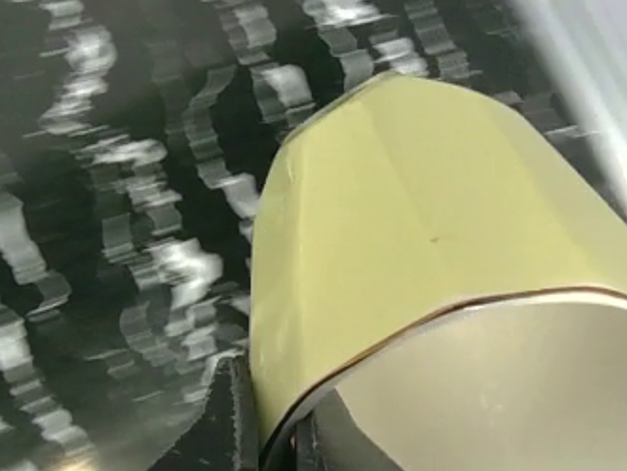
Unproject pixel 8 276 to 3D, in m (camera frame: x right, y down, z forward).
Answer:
(-0.194, 0.026, 0.466)

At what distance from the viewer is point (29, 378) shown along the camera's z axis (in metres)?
0.462

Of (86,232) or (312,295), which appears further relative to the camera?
(86,232)

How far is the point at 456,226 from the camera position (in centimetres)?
12.9

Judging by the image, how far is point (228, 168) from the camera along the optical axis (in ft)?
1.541

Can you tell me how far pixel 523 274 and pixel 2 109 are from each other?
43.4cm

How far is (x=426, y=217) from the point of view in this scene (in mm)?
133

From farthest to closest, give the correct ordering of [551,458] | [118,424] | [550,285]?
[118,424] > [551,458] > [550,285]

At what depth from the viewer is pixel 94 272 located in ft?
1.529

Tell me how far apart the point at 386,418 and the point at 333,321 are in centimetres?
6.0

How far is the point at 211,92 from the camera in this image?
0.473 m

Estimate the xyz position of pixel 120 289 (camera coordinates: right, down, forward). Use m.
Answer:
(-0.122, 0.034, 0.465)

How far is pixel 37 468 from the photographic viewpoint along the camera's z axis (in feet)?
1.503

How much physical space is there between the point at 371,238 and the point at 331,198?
19 millimetres

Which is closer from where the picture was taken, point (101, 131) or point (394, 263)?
point (394, 263)

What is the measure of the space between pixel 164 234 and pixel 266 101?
10.5 cm

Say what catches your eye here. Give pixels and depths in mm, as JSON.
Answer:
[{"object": "pale yellow cup", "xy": [434, 228], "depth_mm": 130}]

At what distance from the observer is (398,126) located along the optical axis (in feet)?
0.525
